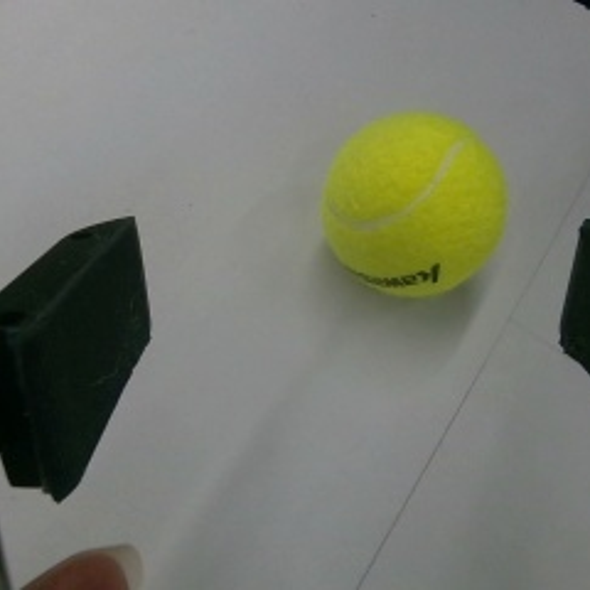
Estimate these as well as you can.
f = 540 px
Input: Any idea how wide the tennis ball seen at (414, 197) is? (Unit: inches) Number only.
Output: 2.4
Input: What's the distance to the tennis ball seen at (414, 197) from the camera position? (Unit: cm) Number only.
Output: 16.8
